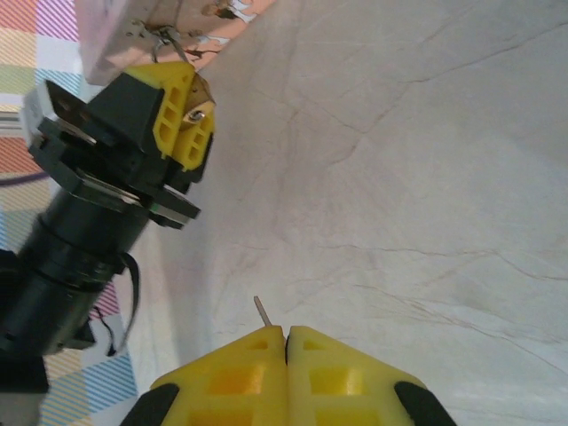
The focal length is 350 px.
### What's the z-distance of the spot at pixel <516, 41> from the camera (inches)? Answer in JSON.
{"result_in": 5.2}

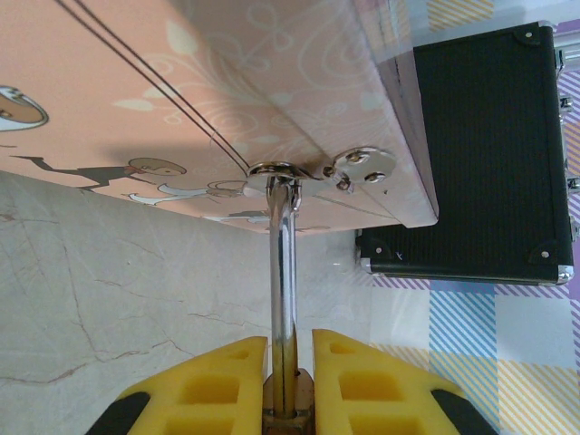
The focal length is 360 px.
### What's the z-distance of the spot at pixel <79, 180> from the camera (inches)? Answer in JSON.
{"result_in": 3.8}

